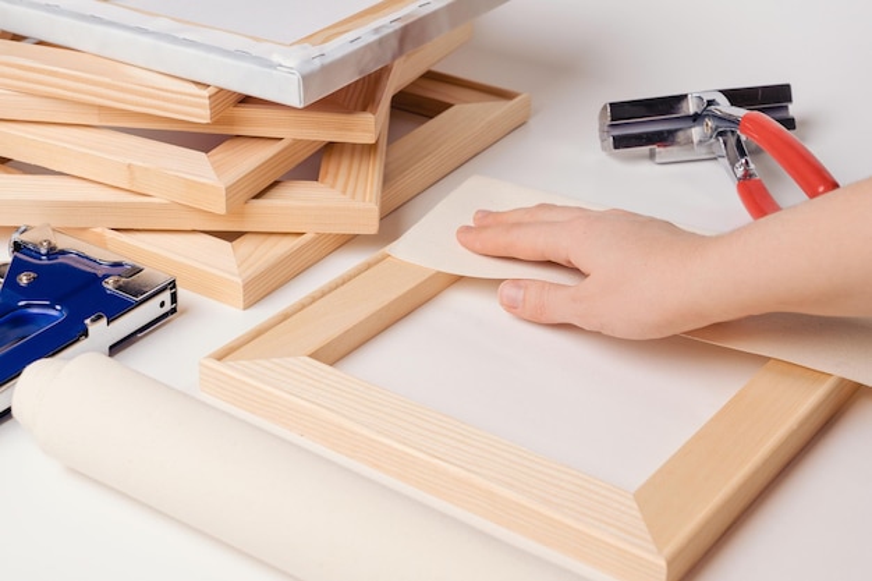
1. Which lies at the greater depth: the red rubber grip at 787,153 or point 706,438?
The red rubber grip at 787,153
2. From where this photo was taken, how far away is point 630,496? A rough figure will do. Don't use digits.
Thirty-nine inches
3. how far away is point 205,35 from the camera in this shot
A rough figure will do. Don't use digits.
Forty-six inches
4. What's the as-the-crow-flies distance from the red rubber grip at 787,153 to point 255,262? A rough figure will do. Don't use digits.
Fourteen inches
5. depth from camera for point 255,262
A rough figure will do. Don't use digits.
Forty-six inches
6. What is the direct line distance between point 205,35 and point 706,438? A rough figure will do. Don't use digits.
Sixteen inches
